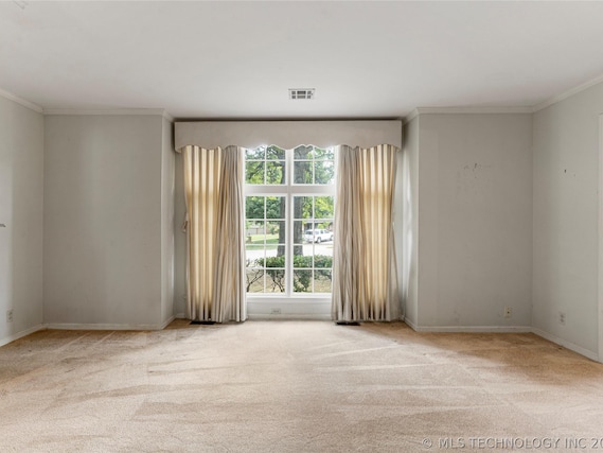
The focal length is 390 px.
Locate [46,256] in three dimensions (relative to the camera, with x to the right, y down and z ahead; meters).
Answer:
(-3.07, 0.36, 4.52)

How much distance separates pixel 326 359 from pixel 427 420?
1.25m

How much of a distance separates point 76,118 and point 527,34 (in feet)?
15.1

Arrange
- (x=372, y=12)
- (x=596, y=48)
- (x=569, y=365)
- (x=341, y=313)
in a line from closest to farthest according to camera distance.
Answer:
(x=372, y=12) → (x=596, y=48) → (x=569, y=365) → (x=341, y=313)

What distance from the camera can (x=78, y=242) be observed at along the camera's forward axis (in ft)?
14.9

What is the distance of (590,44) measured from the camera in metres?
2.93

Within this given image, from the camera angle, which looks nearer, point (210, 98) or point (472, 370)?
point (472, 370)

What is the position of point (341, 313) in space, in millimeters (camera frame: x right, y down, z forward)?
(512, 1118, 4984)

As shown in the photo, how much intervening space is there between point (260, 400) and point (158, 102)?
3285 millimetres

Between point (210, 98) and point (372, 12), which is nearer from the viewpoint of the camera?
point (372, 12)

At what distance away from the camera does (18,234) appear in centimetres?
411

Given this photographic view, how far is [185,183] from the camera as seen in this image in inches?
195

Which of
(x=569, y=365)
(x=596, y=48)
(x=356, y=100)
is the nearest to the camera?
(x=596, y=48)

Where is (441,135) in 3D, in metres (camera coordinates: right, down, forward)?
(1.63, -1.07, 4.59)

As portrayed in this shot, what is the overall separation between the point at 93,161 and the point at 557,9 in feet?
15.1

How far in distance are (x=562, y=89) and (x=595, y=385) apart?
2.75 meters

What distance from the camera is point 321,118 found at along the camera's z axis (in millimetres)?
4904

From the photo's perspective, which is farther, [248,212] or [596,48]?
[248,212]

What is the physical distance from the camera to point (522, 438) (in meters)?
2.36

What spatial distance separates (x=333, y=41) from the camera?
2829 mm

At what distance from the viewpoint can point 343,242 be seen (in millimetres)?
4985

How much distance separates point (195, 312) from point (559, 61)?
15.1ft

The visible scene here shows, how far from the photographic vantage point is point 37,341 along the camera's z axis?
4.04 m
